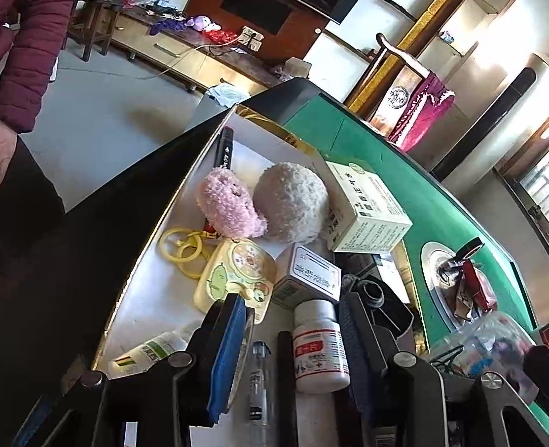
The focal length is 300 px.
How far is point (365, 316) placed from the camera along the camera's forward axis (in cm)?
9.6

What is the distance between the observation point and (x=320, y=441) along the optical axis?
0.500 feet

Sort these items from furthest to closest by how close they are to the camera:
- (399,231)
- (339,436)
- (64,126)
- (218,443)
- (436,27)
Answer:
(436,27), (64,126), (399,231), (339,436), (218,443)

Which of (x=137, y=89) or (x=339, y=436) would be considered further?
(x=137, y=89)

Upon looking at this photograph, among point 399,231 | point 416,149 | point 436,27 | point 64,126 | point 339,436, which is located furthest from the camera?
point 416,149

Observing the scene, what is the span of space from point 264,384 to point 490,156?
2.149 m

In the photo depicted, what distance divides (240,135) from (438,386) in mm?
293

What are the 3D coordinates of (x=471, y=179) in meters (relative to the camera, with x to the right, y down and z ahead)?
(1.363, -0.311, 1.764)

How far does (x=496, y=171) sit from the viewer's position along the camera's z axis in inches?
68.51

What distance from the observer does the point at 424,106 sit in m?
1.103

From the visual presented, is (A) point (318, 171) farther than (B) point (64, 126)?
No

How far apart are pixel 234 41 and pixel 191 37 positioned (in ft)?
1.096

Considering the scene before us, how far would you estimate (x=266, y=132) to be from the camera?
311mm

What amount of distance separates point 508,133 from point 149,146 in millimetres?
2153

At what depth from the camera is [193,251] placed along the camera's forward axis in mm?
191

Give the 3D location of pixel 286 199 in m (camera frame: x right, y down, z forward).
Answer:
(0.009, -0.016, 0.210)

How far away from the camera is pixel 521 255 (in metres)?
1.315

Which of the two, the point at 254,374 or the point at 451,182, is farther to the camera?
the point at 451,182

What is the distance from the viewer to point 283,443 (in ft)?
0.461

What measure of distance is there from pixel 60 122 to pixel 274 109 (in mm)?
1233

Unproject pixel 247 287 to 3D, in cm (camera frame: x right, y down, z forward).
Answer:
(-1.6, 3.8, 18.0)

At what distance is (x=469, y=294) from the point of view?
37.3cm
